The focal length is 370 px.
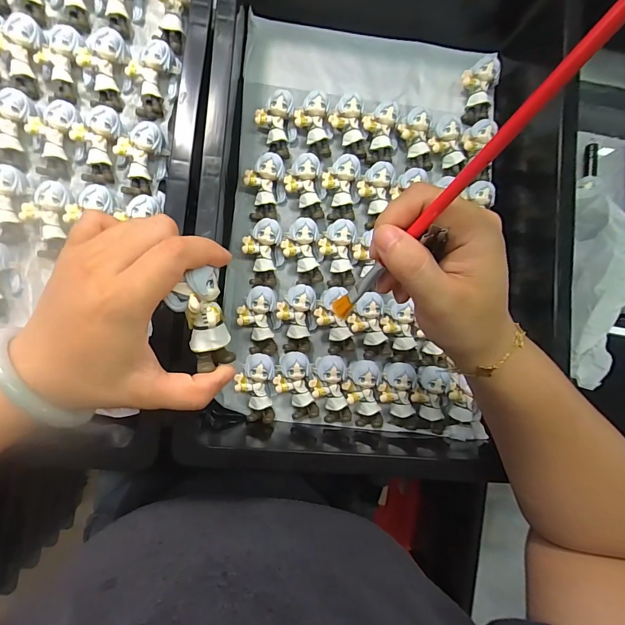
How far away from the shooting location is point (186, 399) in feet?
0.609

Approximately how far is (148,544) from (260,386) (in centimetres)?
15.1

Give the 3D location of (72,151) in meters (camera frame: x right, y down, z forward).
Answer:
(-0.214, -0.143, 0.309)

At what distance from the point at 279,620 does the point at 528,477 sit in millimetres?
186

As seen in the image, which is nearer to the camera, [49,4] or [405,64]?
[49,4]

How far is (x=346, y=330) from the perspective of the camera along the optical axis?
352 millimetres

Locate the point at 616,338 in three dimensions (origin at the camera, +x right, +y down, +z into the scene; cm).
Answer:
(33.0, 3.0, 44.1)

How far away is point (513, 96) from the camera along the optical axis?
0.410 m

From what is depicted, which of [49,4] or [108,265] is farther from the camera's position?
[49,4]

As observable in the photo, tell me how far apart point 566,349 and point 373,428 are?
0.564 feet

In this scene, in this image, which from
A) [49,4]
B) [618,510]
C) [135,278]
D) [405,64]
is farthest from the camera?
[405,64]

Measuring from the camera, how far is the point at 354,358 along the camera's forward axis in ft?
1.233

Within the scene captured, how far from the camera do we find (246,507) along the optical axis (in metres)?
0.257

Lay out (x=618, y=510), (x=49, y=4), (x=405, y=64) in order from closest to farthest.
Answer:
(x=618, y=510) < (x=49, y=4) < (x=405, y=64)

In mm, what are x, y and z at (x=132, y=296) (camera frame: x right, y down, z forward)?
(-82, -7, 159)

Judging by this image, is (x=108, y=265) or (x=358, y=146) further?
(x=358, y=146)

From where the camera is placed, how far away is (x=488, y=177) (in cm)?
39.3

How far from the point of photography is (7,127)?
284 millimetres

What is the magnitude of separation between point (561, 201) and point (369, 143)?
0.579 feet

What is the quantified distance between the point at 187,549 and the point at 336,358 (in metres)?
0.196

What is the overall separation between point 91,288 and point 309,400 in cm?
22.8

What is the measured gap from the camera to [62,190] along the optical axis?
11.35 inches

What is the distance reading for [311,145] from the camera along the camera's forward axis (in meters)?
0.375
